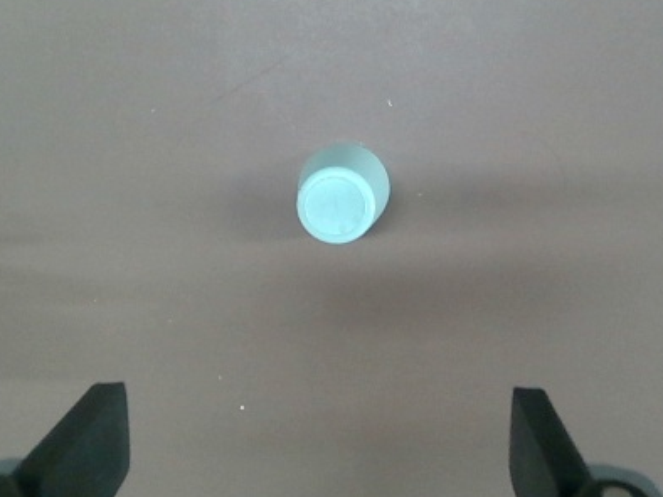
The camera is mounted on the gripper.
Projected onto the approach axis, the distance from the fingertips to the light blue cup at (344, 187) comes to 30 cm.
